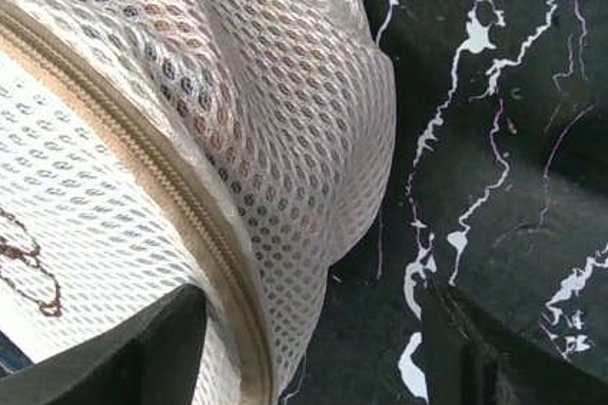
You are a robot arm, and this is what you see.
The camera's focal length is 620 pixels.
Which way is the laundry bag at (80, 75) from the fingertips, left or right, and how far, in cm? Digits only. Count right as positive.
-4.1
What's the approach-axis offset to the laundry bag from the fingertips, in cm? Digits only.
1.3
